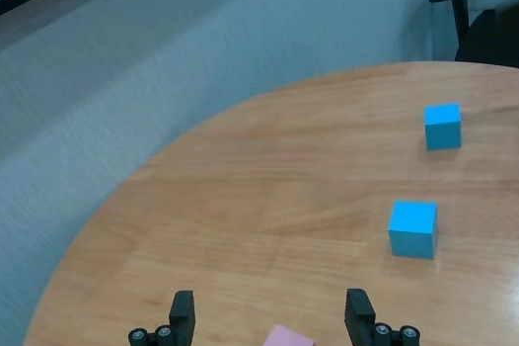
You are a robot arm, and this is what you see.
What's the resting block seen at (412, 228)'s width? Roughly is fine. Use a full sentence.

Measured across, the resting block seen at (412, 228) comes to 3cm.

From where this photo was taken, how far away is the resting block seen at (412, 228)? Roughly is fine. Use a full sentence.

The estimated depth of the resting block seen at (412, 228) from the camera is 28cm.

